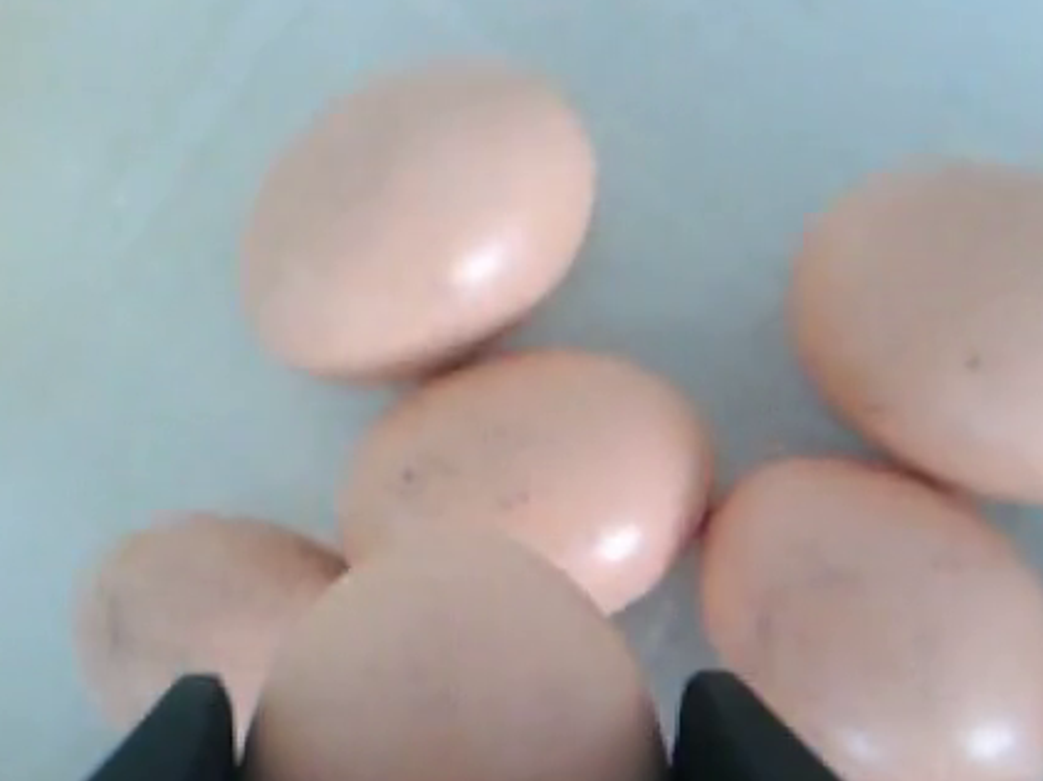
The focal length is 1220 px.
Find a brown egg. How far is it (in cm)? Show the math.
Pixel: (997, 327)
Opposite edges: (974, 490), (1038, 173)
Apparent span = sqrt((1038 - 974)^2 + (490 - 173)^2) = 323 px
Physical span ≈ 4.7 cm
Depth = focal length * physical span / apparent span = 1220 * 4.7 / 323 = 17.8 cm
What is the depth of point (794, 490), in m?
0.180
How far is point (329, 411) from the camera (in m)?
0.230
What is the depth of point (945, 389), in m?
0.166
